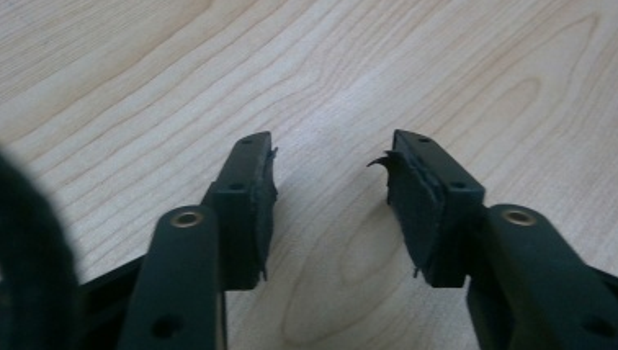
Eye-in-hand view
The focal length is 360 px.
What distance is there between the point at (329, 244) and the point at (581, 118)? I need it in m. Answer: 0.101 metres
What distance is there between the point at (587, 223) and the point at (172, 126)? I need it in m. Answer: 0.138 metres
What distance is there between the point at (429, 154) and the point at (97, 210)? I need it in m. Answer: 0.100 metres
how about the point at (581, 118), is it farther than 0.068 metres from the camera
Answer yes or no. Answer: Yes
